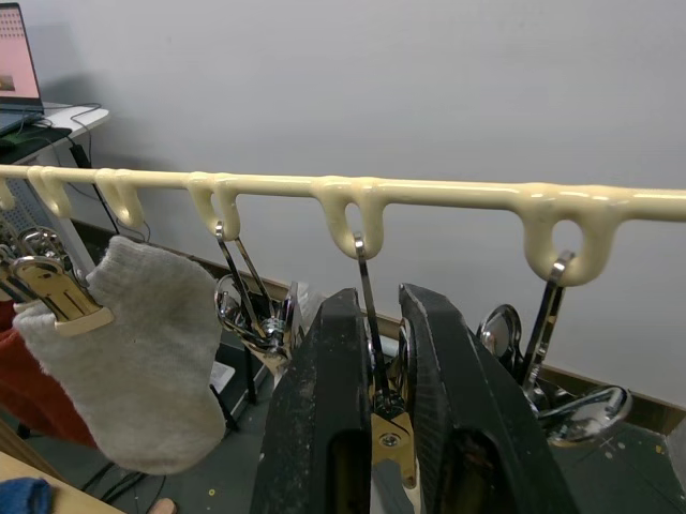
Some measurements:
Prompt: What's the camera depth reading for the spot at (607, 243)?
Response: About 9.5 centimetres.

Prompt: What's the camera's distance to the spot at (403, 299)?
Response: About 9.6 centimetres.

Prompt: Taking the spot at (361, 358) as the closer one, how much farther is the spot at (374, 214)?
Response: About 3.6 centimetres.

Prompt: What's the camera depth reading for the spot at (419, 363)?
Response: About 7.7 centimetres.

Prompt: What distance separates the spot at (316, 404) from the camera?
Response: About 6.3 centimetres.

Prompt: Is the spot at (634, 213) in excess of 4 centimetres from the lens?
Response: Yep.

